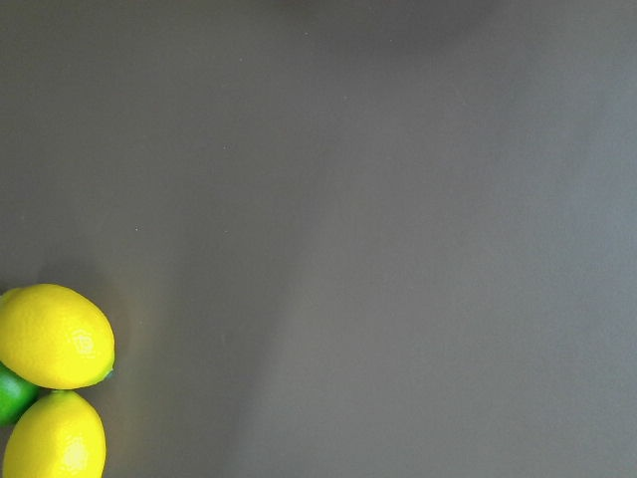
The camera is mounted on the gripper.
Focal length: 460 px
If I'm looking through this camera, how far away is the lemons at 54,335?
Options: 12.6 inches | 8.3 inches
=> 12.6 inches
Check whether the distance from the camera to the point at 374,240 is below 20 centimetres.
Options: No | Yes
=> No
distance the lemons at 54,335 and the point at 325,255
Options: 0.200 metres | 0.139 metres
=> 0.200 metres
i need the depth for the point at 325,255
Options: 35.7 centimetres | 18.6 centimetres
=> 35.7 centimetres
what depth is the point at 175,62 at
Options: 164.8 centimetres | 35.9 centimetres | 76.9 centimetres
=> 35.9 centimetres
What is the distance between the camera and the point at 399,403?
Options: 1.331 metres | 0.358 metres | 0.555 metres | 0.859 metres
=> 0.358 metres
